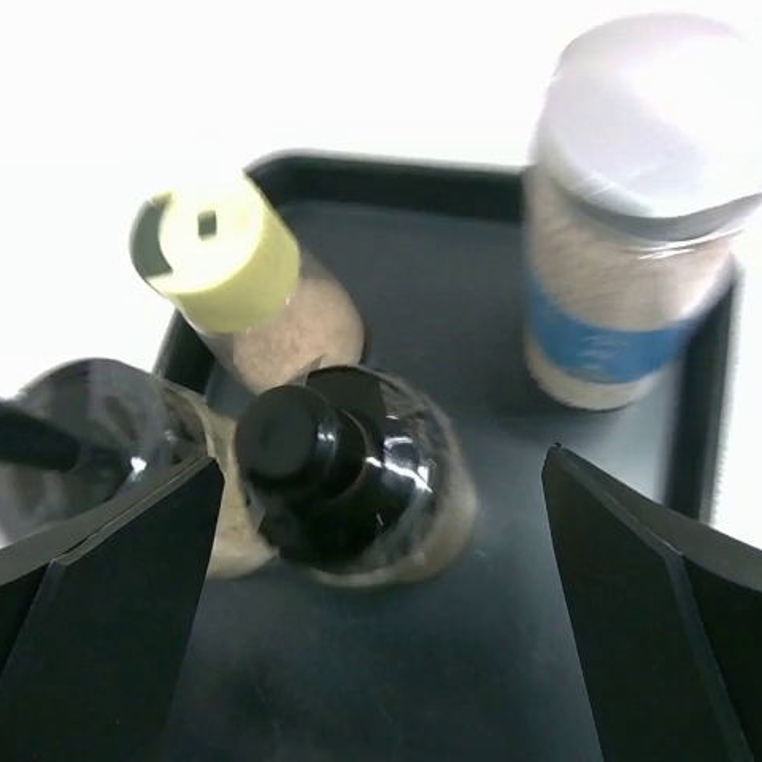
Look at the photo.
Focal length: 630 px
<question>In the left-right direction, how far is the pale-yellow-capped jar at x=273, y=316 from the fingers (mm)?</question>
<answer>Left: 39 mm.</answer>
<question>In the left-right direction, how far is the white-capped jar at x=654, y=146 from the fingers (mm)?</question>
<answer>Right: 59 mm.</answer>
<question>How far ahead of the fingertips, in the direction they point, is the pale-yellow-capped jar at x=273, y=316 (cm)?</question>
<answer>8.0 cm.</answer>
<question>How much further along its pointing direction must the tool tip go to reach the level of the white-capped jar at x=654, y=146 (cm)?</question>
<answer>4.1 cm.</answer>
